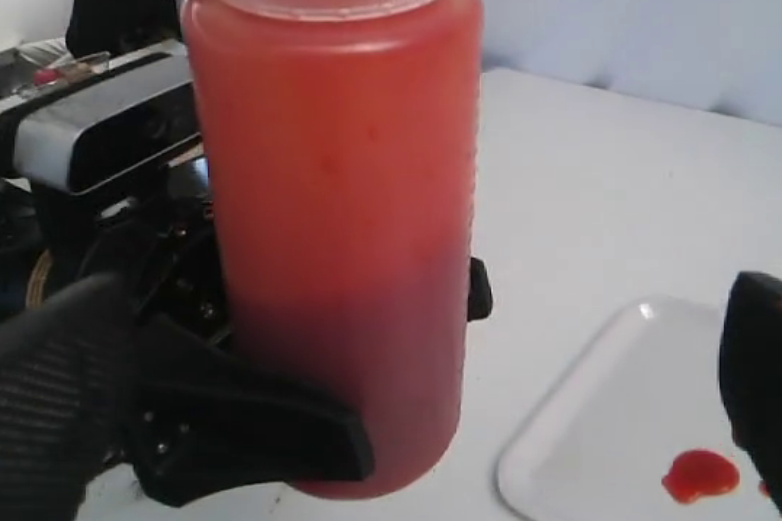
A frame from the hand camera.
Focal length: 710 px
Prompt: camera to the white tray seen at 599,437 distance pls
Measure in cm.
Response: 43.8 centimeters.

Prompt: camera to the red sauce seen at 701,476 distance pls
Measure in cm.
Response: 39.6 centimeters.

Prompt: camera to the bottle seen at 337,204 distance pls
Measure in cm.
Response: 15.5 centimeters.

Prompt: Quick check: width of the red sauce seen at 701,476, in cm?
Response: 2.6 centimeters.

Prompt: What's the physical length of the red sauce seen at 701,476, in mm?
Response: 41 millimeters.

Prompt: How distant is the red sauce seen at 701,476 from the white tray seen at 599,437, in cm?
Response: 6.2 centimeters.

